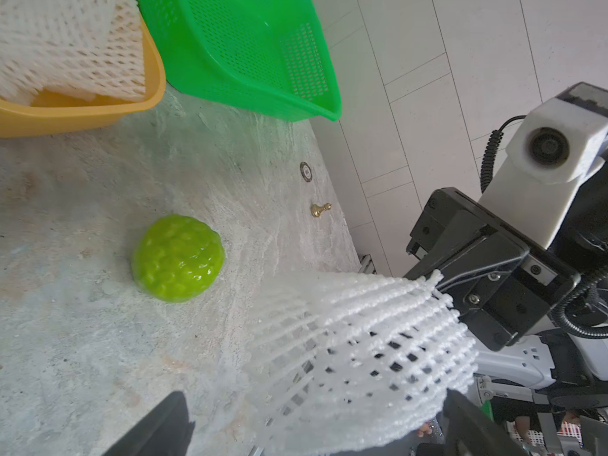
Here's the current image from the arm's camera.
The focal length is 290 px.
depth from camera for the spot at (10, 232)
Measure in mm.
Close to 215mm.
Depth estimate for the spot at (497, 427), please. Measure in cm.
7.1cm from the camera.
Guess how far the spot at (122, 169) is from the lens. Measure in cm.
About 29.1cm.
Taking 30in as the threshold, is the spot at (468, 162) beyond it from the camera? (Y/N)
N
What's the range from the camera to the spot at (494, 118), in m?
I'd estimate 0.568m.
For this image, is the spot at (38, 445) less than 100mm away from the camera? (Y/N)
N
